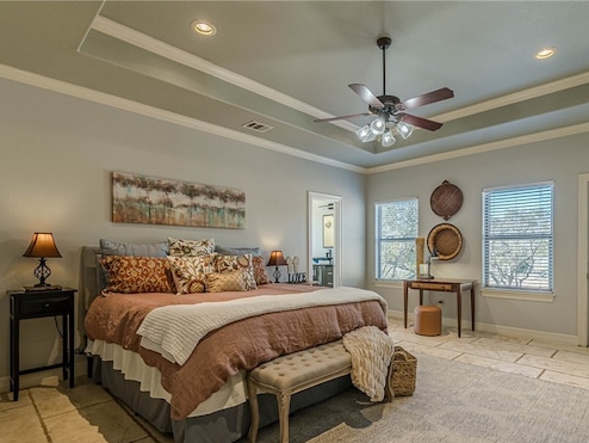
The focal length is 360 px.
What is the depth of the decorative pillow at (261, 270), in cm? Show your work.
Edge pixels: (255, 255), (263, 284)
True span ≈ 35.6 cm
Apparent span = √((263 − 255)² + (284 − 255)²) = 30 px
Distance from the camera = focal length × true span / apparent span = 360 × 35.6 / 30 = 427.2 cm
